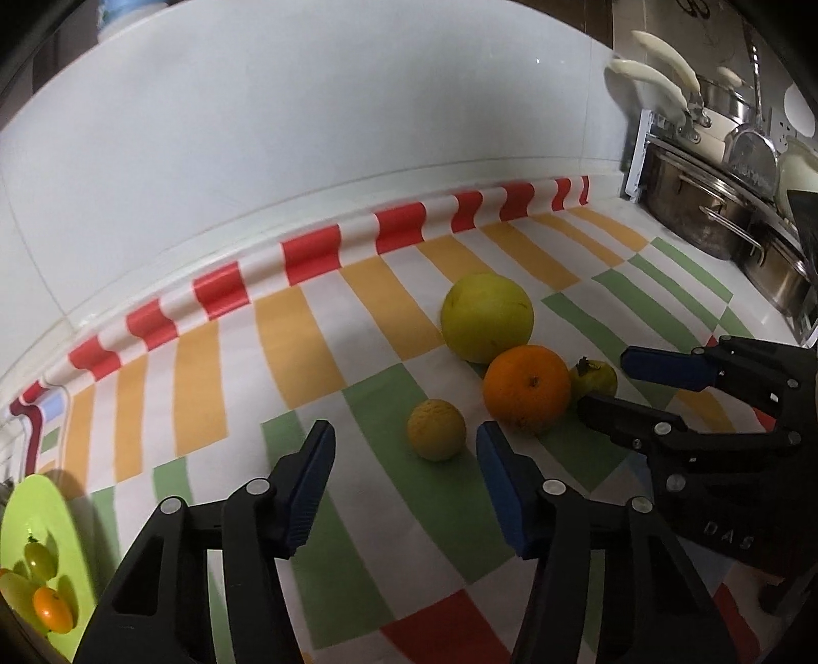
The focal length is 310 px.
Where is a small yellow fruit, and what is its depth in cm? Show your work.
Pixel: (436, 429)
Endpoints: (436, 398), (436, 462)
Apparent size = 462 − 398 = 64 px
Real size ≈ 2.8 cm
Depth = focal length × real size / apparent size = 310 × 2.8 / 64 = 13.6 cm
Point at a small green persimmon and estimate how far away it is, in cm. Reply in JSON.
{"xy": [595, 377], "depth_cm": 13.2}
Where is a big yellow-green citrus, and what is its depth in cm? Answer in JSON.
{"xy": [486, 317], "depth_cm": 14.3}
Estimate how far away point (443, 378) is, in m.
0.166
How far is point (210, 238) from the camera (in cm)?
18.9
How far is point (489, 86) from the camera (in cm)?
20.2
